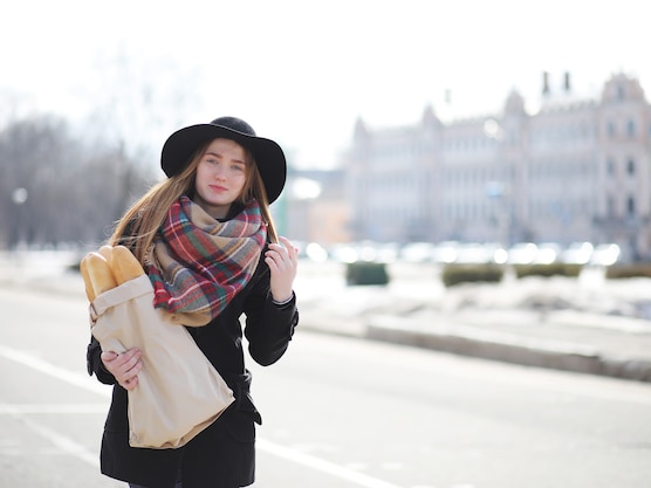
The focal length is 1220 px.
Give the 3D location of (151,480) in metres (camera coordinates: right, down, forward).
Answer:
(-0.51, 0.69, 3.58)

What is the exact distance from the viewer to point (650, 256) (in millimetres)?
76195

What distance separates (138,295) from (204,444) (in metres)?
0.49

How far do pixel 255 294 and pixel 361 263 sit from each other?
123ft

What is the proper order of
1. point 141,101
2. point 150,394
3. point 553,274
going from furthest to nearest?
point 141,101
point 553,274
point 150,394

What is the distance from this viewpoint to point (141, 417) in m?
3.49

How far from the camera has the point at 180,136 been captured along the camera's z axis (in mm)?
3778

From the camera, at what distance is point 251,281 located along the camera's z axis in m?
3.70

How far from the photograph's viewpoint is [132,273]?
353cm

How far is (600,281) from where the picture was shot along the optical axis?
40.2 m

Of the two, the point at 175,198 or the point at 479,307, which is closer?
the point at 175,198

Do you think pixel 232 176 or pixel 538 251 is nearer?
pixel 232 176

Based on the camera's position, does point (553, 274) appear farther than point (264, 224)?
Yes

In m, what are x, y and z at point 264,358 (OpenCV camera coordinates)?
(-0.19, 0.35, 3.75)

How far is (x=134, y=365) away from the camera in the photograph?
3.49 m

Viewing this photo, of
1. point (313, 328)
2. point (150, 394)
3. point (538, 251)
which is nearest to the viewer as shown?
point (150, 394)

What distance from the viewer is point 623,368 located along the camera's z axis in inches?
594

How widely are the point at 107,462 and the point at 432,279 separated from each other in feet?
162

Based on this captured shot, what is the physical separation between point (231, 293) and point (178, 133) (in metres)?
0.57

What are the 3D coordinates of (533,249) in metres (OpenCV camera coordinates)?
(12.97, 0.37, 76.48)

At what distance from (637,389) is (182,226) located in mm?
11435

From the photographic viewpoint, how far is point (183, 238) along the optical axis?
358 centimetres

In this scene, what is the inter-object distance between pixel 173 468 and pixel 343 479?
4.52m
